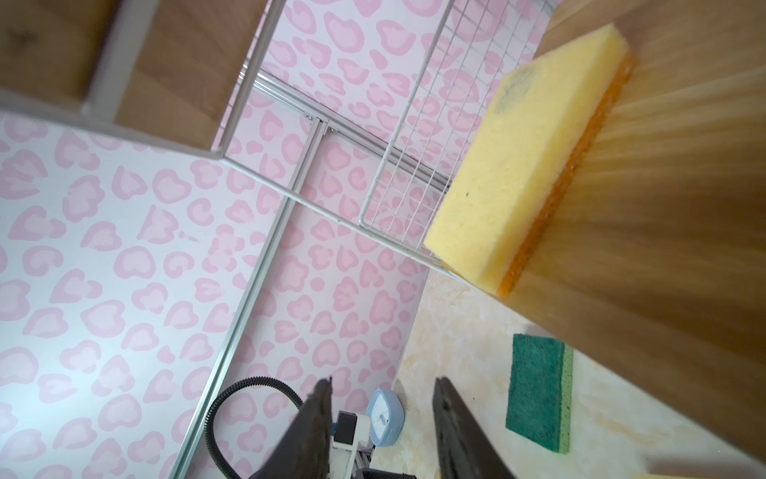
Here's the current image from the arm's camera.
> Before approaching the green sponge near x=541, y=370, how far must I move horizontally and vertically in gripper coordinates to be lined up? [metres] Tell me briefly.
Shift 0.203 meters right and 0.198 meters down.
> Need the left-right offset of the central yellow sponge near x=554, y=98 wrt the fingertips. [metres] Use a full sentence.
Centering the tool tip on the central yellow sponge near x=554, y=98 calls for a sideways translation of 0.081 meters right.
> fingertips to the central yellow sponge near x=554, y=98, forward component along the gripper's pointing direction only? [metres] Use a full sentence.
The approach-axis offset between the TCP and the central yellow sponge near x=554, y=98 is 0.074 meters.
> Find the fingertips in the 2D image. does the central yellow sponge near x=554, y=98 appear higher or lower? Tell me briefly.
The central yellow sponge near x=554, y=98 is higher in the 2D image.
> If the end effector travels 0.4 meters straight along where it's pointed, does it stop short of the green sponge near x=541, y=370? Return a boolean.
False
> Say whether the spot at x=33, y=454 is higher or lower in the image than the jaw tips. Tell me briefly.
In the image, the spot at x=33, y=454 appears lower than the jaw tips.
